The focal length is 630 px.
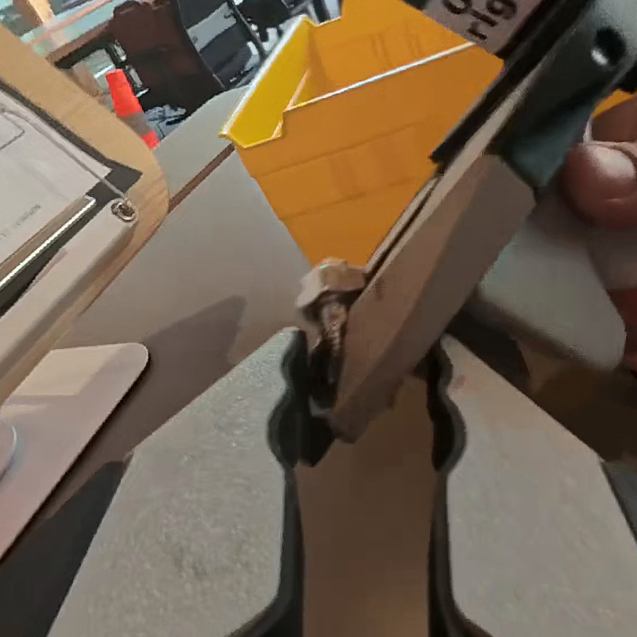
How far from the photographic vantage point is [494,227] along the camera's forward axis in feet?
0.42

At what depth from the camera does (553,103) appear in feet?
0.44

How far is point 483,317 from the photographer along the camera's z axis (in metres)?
0.14

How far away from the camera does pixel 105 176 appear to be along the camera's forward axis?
0.35 metres

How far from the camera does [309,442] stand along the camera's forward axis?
0.459 feet

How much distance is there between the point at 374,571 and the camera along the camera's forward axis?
8.20 inches

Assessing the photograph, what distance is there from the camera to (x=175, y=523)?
8.3cm

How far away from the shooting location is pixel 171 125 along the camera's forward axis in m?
3.29
